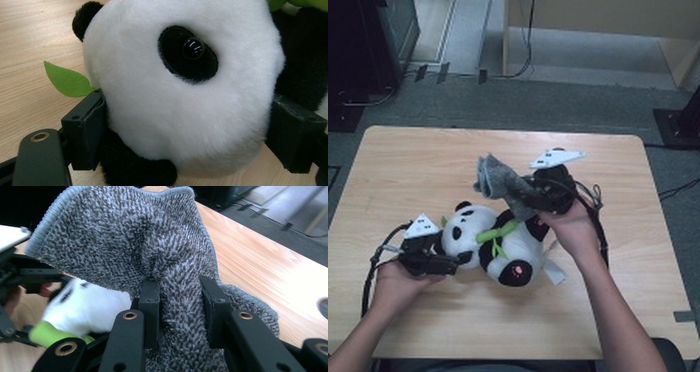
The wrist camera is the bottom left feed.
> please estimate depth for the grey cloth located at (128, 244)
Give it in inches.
3.3 inches
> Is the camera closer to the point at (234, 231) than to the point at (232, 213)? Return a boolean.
true
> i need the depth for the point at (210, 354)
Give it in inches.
2.9 inches
